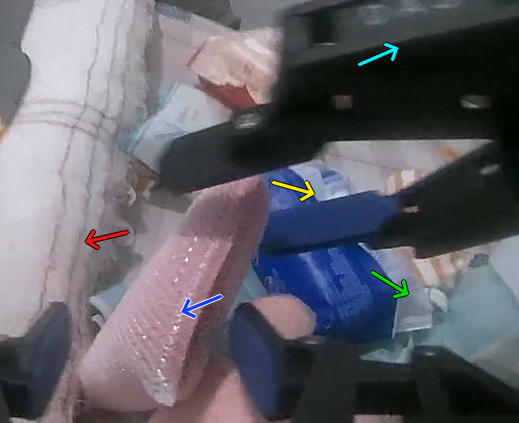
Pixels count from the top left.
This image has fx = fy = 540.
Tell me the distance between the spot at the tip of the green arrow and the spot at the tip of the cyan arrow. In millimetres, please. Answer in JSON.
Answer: {"estimate_mm": 228}
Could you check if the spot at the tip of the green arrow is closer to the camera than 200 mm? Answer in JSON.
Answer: {"estimate": false}
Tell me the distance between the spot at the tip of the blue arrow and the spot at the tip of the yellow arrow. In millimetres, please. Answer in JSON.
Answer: {"estimate_mm": 176}
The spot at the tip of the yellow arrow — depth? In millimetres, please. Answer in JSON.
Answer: {"estimate_mm": 319}
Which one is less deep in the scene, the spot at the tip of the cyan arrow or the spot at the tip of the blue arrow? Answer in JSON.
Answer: {"estimate": "spot at the tip of the cyan arrow"}
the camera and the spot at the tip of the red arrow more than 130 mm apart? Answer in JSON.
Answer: {"estimate": true}
